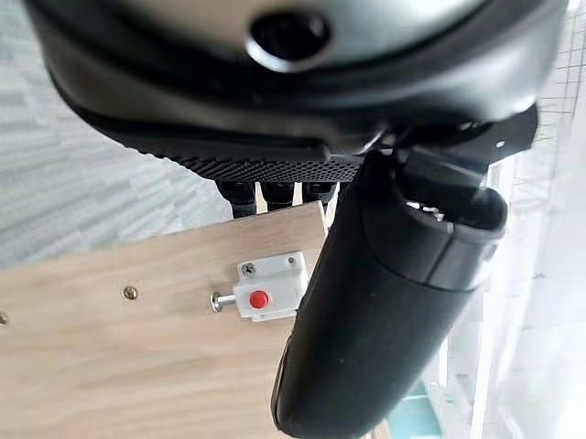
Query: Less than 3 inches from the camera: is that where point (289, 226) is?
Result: No.
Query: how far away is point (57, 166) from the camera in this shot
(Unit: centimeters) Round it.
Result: ~89 centimeters.
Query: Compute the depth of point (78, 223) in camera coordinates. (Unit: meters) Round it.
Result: ~0.92 meters.
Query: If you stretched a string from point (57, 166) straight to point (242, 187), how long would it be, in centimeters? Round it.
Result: ~109 centimeters.
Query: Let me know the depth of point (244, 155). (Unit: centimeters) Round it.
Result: ~6 centimeters.
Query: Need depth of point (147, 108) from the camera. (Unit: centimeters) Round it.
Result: ~5 centimeters.
